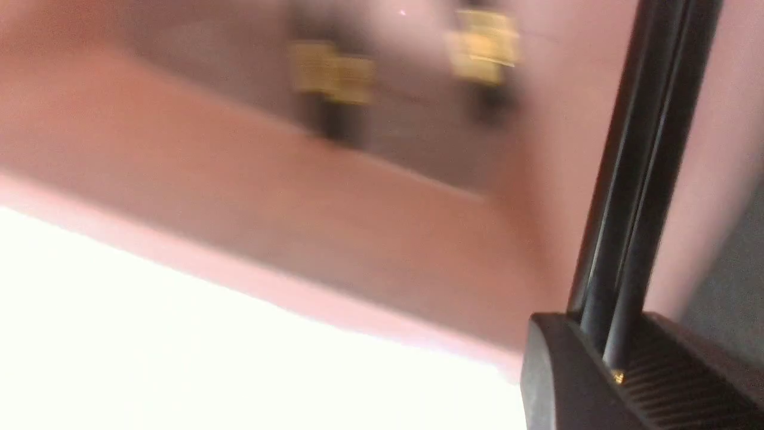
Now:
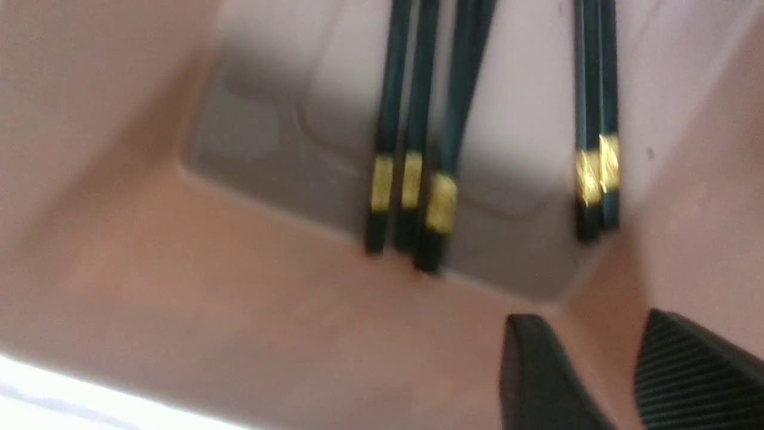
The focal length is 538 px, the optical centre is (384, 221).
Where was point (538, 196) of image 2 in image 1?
[442, 79]
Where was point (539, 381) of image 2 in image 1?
on the gripper
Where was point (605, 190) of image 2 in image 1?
[501, 70]
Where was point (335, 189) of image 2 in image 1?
[259, 73]
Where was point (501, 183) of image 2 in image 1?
[407, 66]
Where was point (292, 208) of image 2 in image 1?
[223, 91]
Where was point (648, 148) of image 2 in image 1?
[540, 31]
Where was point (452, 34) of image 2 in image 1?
out of view
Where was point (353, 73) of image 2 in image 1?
out of view
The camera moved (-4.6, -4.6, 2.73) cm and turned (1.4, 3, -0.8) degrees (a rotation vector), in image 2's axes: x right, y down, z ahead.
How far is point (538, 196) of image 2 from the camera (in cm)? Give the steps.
Same point in image 1: (442, 79)
Lens distortion: small
Without the rotation = (442, 79) rotated by (-1.4, -3, 0.8) degrees = (415, 94)
Disparity in x = 415 − 538 = -123 px
Pixels from centre = 415 − 384 = 31 px
Depth = (focal length × move right − pixels from centre × move ahead) ÷ disparity = (538 × (-4.6) − 31 × 2.73) ÷ (-123) = (-2474.8 − 84.63) ÷ (-123) = -2559.43 ÷ (-123) = 20.8 cm
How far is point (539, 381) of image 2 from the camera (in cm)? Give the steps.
Same point in image 1: it moves with the camera, so can't triangulate
Estimated depth ≈ 9.0 cm
